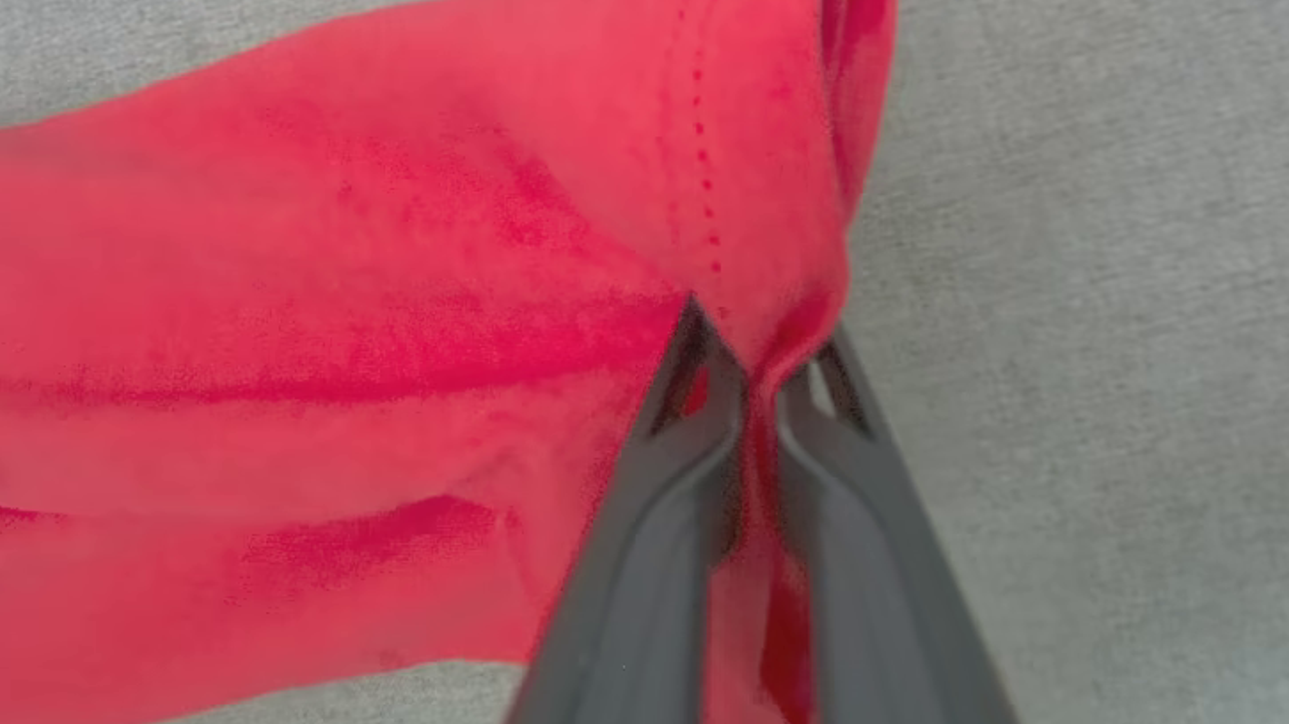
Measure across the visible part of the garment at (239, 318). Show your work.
Actual size ≈ 13.6 cm
Edges: (175, 81), (338, 677)
Size in pixels = √((338 - 175)² + (677 - 81)²) = 618 px
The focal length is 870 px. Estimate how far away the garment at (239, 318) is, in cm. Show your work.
Distance from the camera = focal length · actual size / size in pixels = 870 · 13.6 / 618 = 19.1 cm
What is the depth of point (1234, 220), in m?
0.17
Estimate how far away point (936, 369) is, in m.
0.18
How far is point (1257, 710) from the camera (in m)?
0.18
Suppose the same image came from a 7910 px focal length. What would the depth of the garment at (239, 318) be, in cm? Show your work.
Distance from the camera = focal length · actual size / size in pixels = 7910 · 13.6 / 618 = 174.1 cm
